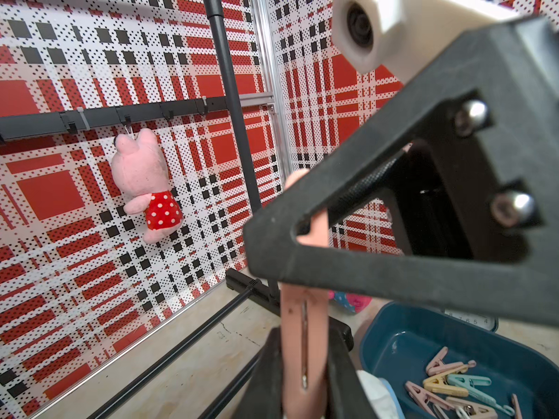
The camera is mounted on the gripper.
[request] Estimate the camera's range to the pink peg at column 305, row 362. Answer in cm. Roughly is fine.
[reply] Somewhere near 7 cm.
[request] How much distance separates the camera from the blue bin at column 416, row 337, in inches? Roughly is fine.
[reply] 16 in.
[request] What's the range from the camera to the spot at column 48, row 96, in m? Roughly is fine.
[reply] I'd estimate 0.45 m.
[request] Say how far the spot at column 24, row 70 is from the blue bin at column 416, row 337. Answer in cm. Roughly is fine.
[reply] I get 79 cm.
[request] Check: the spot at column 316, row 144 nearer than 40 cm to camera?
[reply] no
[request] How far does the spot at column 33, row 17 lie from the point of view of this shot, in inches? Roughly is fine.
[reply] I'd say 16 in.
